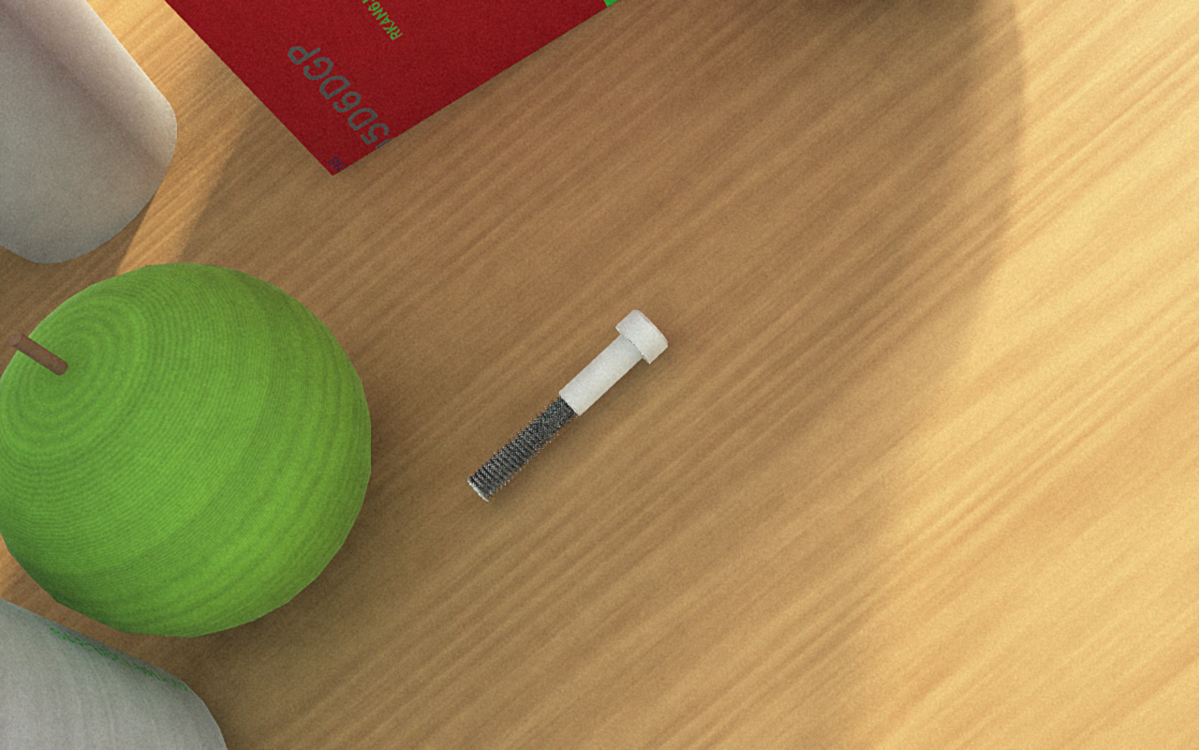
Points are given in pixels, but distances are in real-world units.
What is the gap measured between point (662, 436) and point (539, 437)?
0.023 metres

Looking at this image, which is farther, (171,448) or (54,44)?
(54,44)

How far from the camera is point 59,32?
297mm

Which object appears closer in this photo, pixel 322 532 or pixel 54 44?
pixel 322 532

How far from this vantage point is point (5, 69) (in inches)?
11.24

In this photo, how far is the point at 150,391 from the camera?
20.9 cm

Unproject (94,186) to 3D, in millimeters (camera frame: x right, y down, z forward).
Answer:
(-121, -45, 316)

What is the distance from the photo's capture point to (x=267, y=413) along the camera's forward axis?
0.215m

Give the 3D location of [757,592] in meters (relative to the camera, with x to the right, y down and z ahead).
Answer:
(0.026, 0.035, 0.215)

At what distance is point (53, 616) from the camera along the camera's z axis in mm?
276

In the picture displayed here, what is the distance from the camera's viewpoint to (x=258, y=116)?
12.92 inches

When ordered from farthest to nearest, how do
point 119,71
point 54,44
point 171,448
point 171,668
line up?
point 119,71, point 54,44, point 171,668, point 171,448

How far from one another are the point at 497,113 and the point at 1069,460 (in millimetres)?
148

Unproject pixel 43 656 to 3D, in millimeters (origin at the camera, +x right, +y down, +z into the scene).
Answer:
(-86, 43, 204)

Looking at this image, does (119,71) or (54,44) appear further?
(119,71)

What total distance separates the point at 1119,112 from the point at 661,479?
102mm

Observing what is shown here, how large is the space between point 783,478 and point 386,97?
5.18 inches

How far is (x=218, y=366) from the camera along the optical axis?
0.700 ft

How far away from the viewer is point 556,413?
240 mm

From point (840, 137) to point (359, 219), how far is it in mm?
109

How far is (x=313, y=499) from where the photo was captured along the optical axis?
8.73 inches

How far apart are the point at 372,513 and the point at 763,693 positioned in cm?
8.8

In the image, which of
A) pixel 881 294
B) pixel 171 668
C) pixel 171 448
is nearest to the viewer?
pixel 171 448
